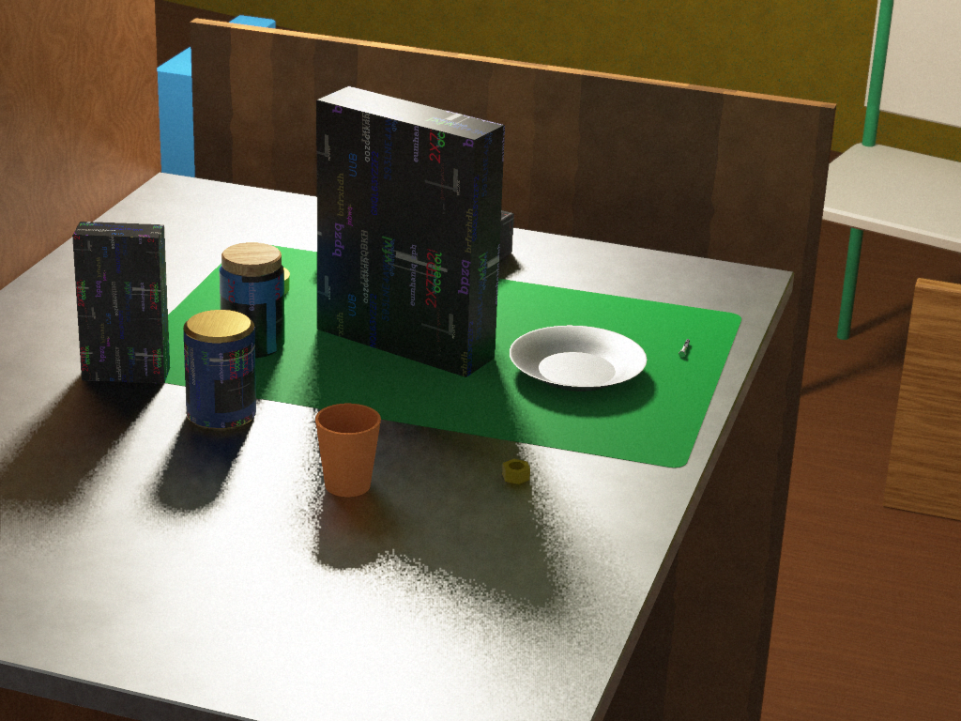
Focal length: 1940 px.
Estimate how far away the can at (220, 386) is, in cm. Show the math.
Physical size ≈ 12.7 cm
Endpoints: (218, 310), (222, 430)
Apparent size = sqrt((222 - 218)^2 + (430 - 310)^2) = 120 px
Depth = focal length * physical size / apparent size = 1940 * 12.7 / 120 = 205.3 cm
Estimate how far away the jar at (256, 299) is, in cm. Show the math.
Physical size ≈ 7.1 cm
Endpoints: (220, 300), (283, 299)
Apparent size = sqrt((283 - 220)^2 + (300 - 299)^2) = 63 px
Depth = focal length * physical size / apparent size = 1940 * 7.1 / 63 = 218.6 cm
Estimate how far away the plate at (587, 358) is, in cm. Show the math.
Physical size ≈ 15.2 cm
Endpoints: (511, 358), (646, 358)
Apparent size = 646 - 511 = 135 px
Depth = focal length * physical size / apparent size = 1940 * 15.2 / 135 = 218.4 cm
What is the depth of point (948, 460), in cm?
361.8
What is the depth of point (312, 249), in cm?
248.8
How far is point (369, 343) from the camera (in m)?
2.238
